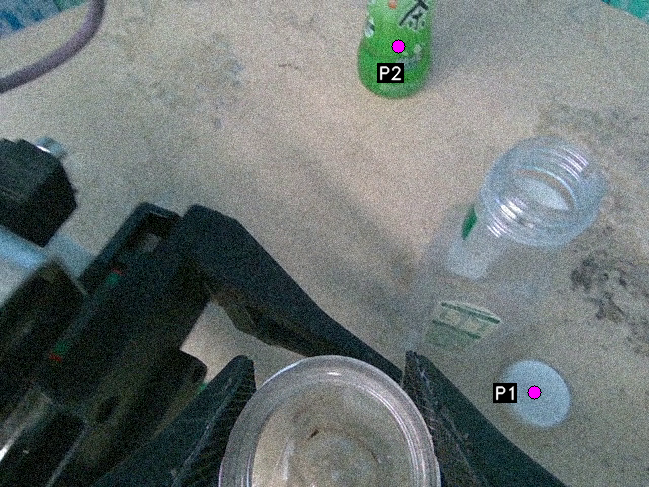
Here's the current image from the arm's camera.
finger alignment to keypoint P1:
Right 12.9 centimetres; down 12.5 centimetres
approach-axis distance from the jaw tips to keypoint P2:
30.3 centimetres
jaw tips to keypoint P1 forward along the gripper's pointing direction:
10.7 centimetres
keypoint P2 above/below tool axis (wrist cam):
Up 6.4 centimetres
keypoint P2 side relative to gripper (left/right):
Right
